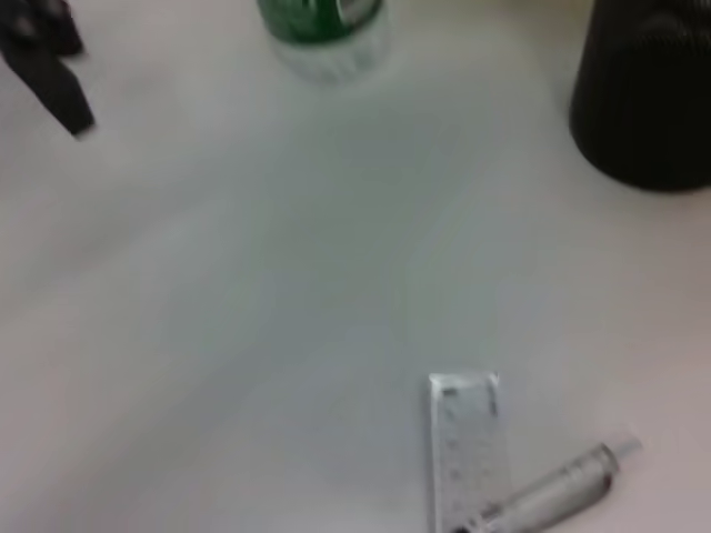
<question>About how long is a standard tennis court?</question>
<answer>About 24 metres.</answer>
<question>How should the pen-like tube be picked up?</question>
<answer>Grip it gently across its middle.</answer>
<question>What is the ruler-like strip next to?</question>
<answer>It is next to a grey, pen-like tube with a pale tip.</answer>
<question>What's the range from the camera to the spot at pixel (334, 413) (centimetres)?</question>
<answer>25.9 cm.</answer>
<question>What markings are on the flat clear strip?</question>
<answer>It has small dark markings along it, like those on a ruler.</answer>
